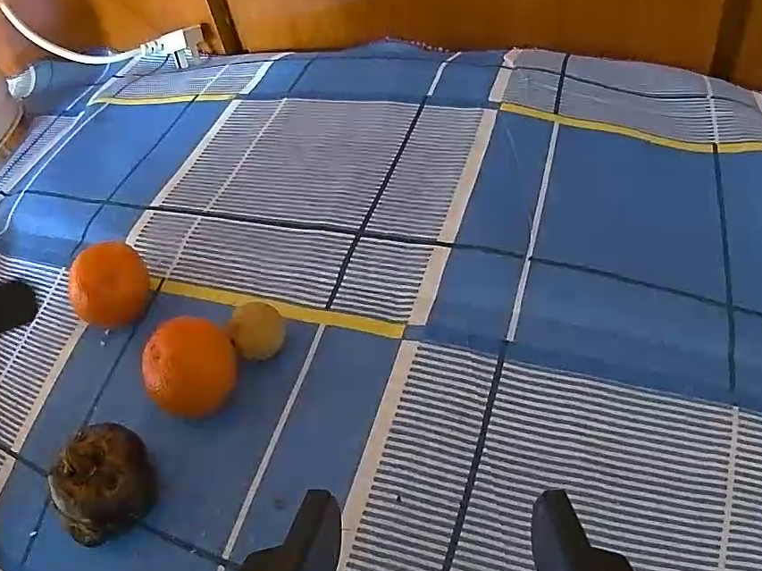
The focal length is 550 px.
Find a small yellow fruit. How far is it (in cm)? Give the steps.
Position in the image: (257, 331)
Endpoints: (243, 305), (274, 356)
Apparent span = √((274 - 243)² + (356 - 305)²) = 60 px
Physical span ≈ 2.4 cm
Distance from the camera = focal length × physical span / apparent span = 550 × 2.4 / 60 = 22.0 cm
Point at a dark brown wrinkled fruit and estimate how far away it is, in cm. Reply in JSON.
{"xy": [104, 482], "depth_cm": 17.3}
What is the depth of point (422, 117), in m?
0.29
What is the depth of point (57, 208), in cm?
28.4
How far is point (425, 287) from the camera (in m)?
0.23
